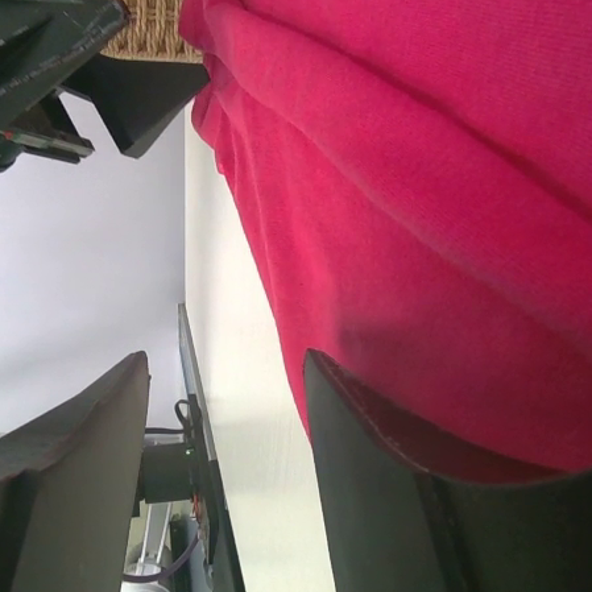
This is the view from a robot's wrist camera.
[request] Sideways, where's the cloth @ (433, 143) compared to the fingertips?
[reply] From here, 4.8 cm right.
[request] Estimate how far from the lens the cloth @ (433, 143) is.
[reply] I'd say 11.8 cm.
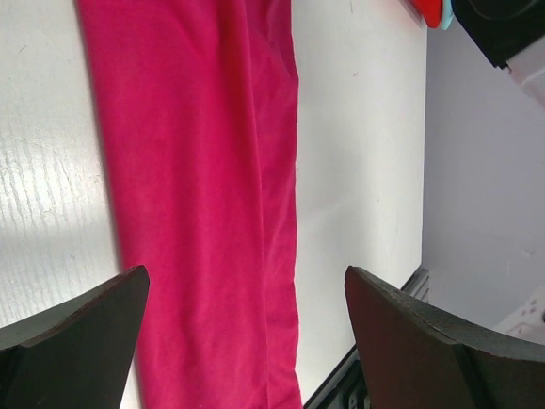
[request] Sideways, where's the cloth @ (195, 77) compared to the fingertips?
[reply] From here, 2.9 cm left.
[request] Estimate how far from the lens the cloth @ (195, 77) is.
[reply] I'd say 23.5 cm.
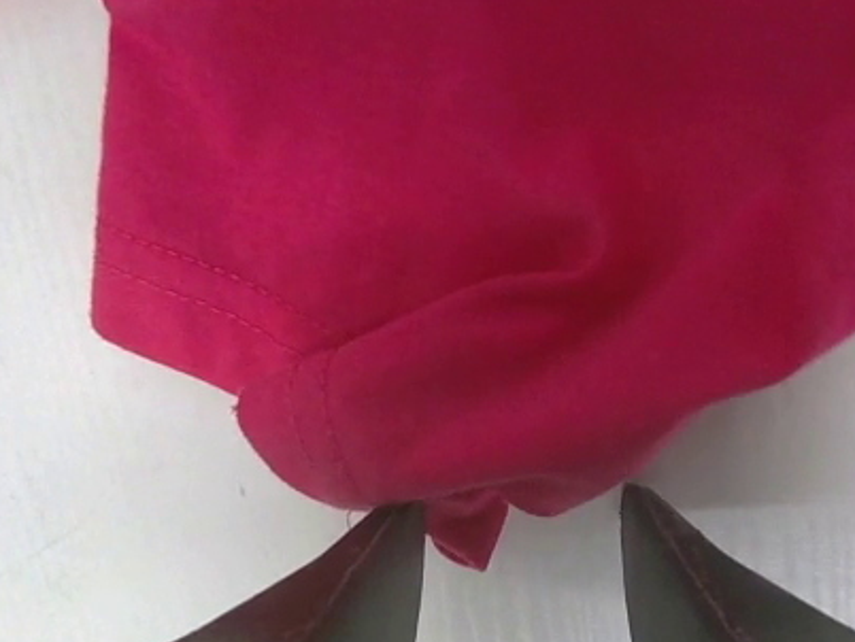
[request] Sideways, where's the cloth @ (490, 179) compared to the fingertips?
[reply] From here, 0.4 cm left.
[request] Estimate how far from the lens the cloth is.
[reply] I'd say 13.5 cm.
